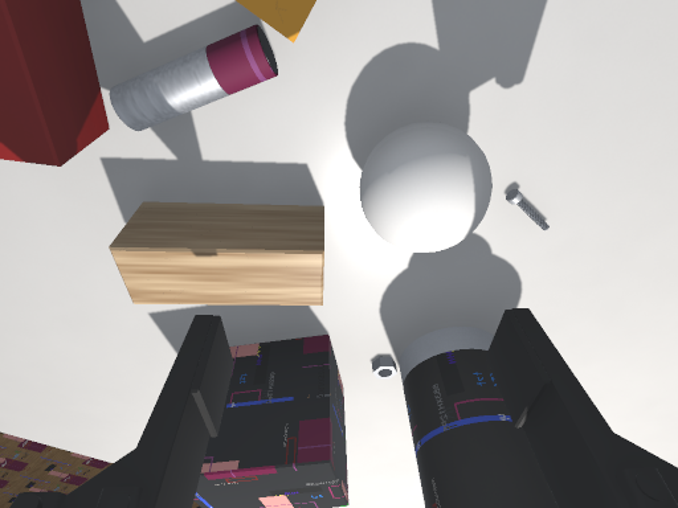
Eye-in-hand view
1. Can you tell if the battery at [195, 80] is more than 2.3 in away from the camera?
Yes
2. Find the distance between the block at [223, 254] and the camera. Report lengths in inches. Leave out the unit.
4.9
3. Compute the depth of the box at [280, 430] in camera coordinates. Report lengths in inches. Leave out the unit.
6.4
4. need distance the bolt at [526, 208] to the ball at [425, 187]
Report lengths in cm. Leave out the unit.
7.1
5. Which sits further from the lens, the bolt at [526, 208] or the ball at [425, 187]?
bolt
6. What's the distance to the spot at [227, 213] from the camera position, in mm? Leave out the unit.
141
